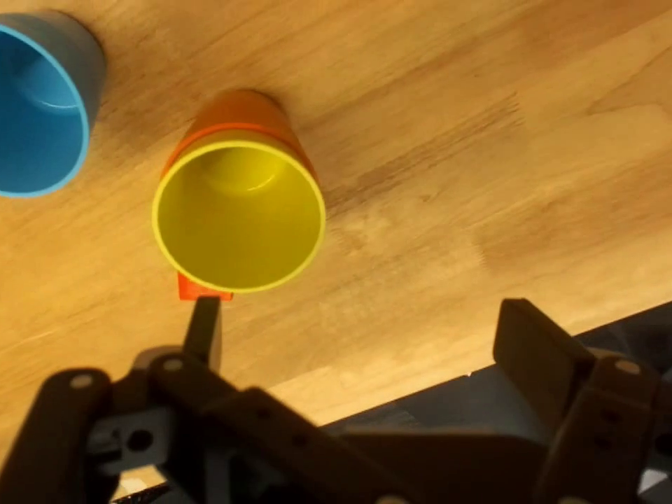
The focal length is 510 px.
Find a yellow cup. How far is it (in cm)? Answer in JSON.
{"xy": [238, 204], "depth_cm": 30.5}
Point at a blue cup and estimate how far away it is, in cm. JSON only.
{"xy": [1, 72], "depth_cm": 28.4}
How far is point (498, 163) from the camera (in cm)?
32.8
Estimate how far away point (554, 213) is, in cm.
35.0
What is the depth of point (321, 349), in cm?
42.6
